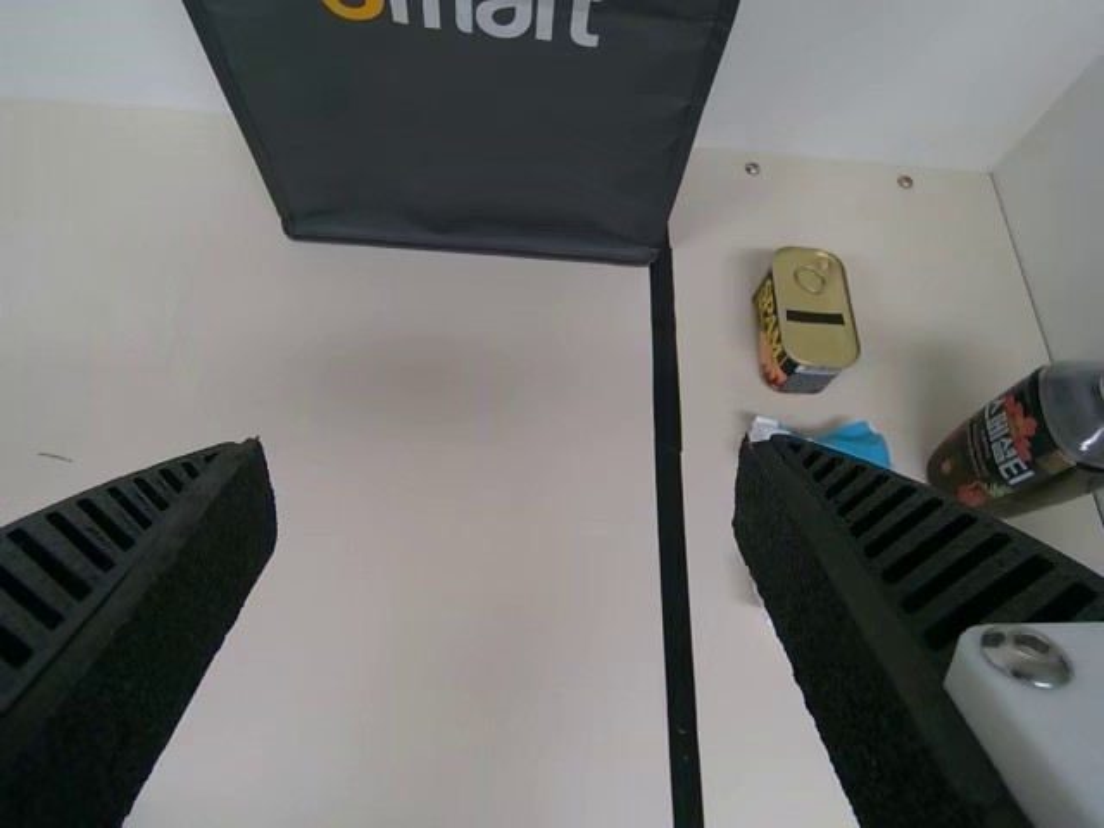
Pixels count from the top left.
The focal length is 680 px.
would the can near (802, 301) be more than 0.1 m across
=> No.
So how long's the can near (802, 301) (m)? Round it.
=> 0.11 m.
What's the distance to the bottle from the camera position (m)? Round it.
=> 0.39 m.
